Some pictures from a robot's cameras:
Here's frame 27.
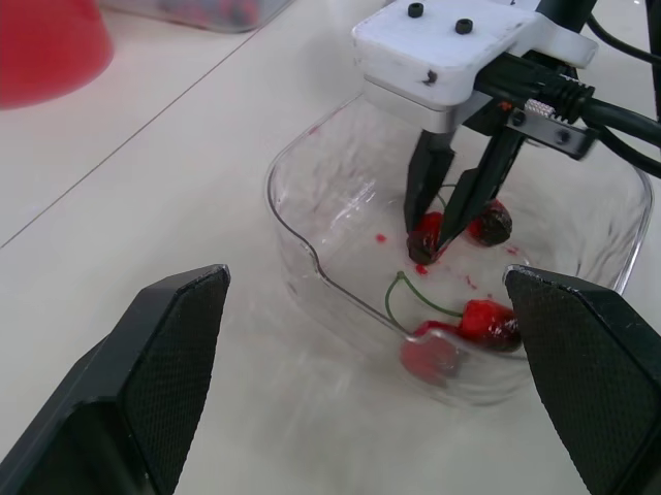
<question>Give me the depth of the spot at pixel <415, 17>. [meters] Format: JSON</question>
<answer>{"value_m": 0.134}</answer>
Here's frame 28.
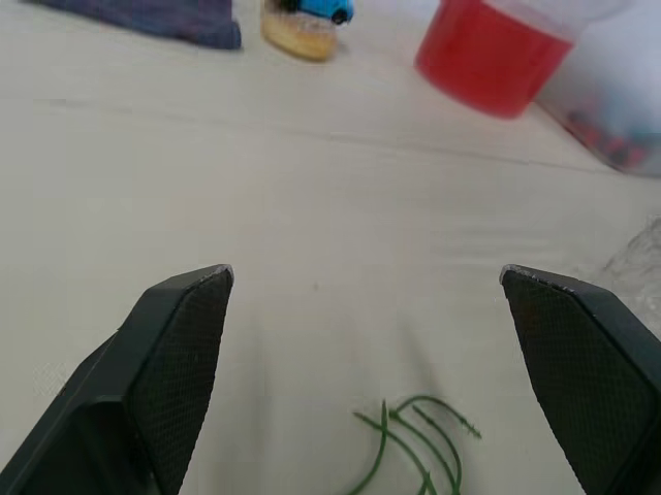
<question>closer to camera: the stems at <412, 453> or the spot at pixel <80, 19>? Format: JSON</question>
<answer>{"value": "stems at <412, 453>"}</answer>
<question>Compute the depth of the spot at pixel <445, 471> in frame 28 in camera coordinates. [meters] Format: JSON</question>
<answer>{"value_m": 0.165}</answer>
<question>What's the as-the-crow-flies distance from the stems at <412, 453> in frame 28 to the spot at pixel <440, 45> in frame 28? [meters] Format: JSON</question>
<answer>{"value_m": 0.459}</answer>
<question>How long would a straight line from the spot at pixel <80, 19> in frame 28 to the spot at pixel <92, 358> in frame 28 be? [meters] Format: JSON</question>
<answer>{"value_m": 0.353}</answer>
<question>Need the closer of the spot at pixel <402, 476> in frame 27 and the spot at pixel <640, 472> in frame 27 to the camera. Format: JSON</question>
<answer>{"value": "spot at pixel <640, 472> in frame 27"}</answer>
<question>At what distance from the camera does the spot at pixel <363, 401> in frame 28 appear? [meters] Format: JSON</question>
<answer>{"value_m": 0.174}</answer>
